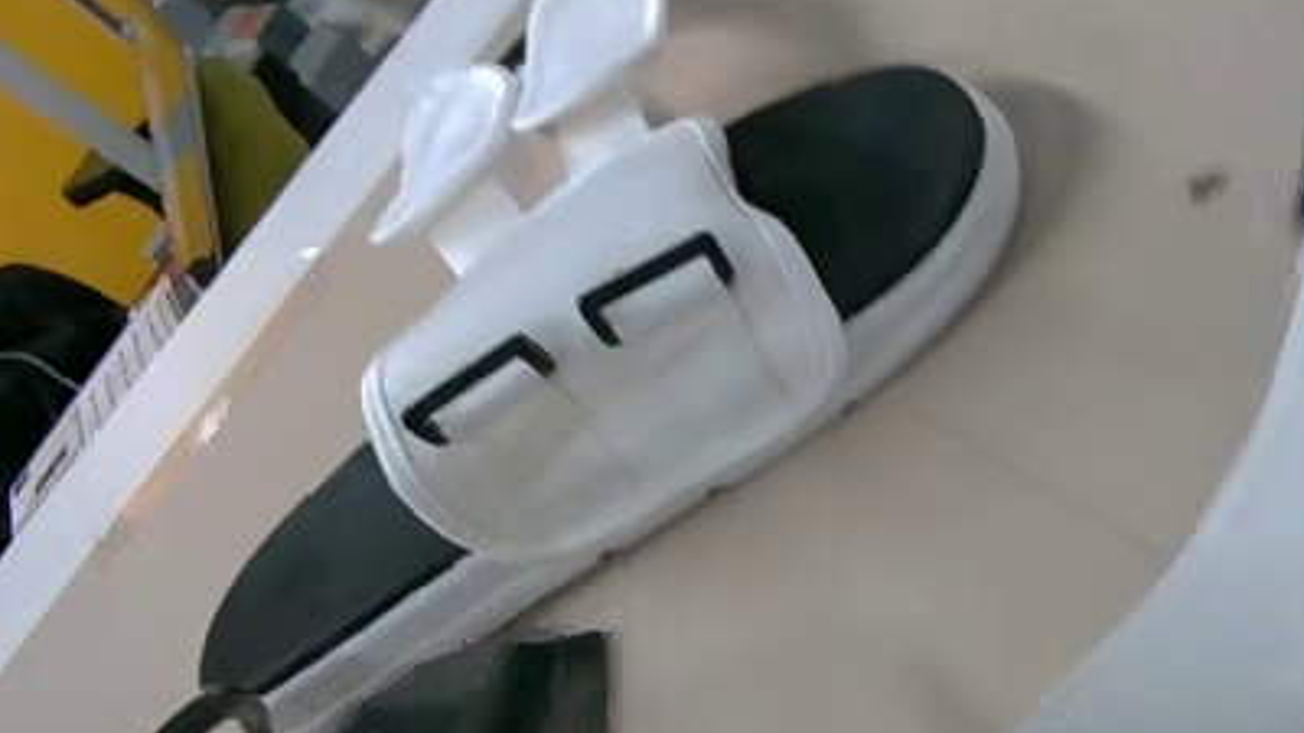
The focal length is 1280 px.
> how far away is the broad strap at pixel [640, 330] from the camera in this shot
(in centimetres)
~26.3 cm
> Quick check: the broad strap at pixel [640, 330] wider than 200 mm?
No
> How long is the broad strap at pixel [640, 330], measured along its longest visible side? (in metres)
~0.103 m
